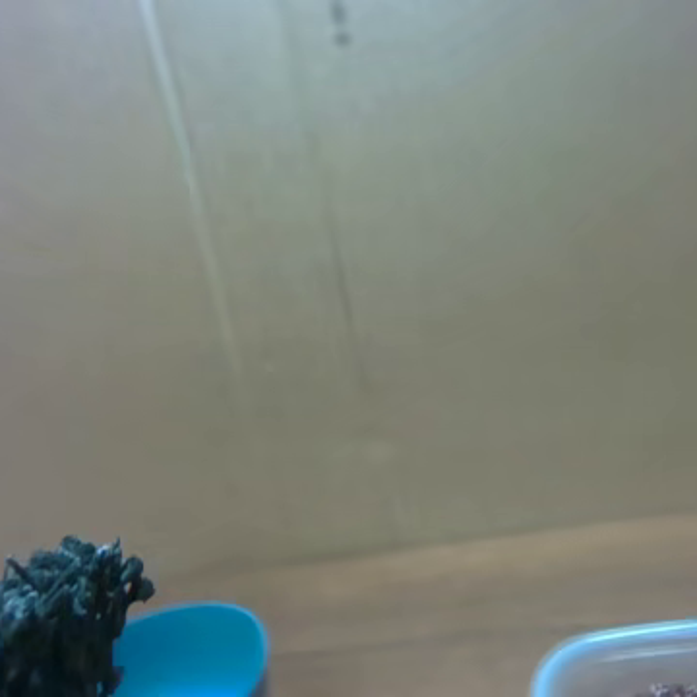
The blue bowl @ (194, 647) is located 39.1 cm from the end effector's fingertips.
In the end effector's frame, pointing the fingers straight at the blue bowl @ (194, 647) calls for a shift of 15.9 cm left and 28.2 cm down.
